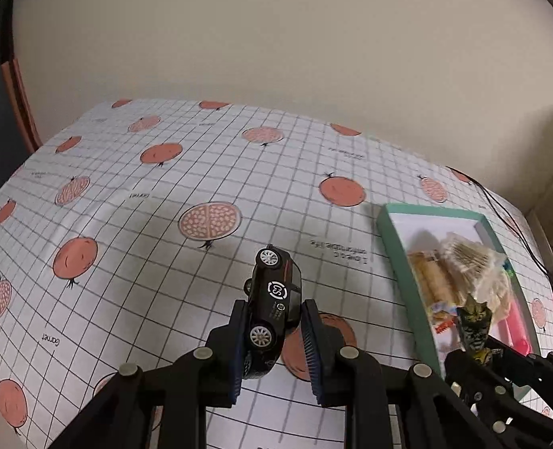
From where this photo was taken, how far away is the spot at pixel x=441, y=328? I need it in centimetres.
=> 19.5
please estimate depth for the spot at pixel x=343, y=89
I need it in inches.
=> 17.5
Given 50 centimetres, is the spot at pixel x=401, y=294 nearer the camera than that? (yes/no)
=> yes
